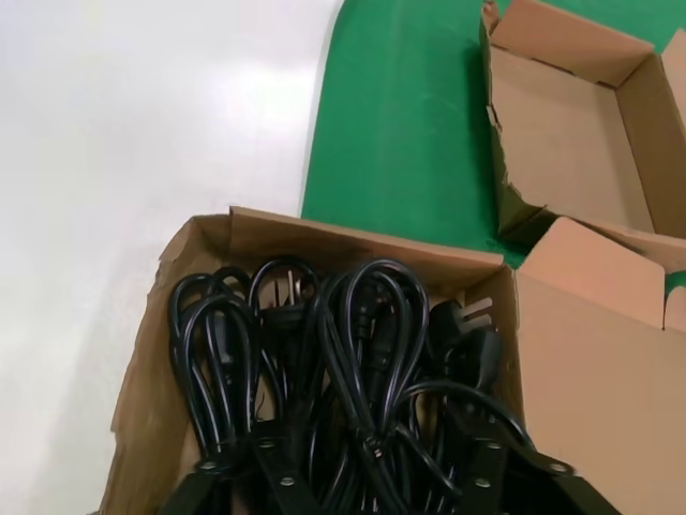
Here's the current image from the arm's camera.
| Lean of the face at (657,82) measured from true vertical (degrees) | 7° |
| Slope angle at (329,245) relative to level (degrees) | 85° |
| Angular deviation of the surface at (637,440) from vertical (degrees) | 78° |
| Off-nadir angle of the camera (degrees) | 28° |
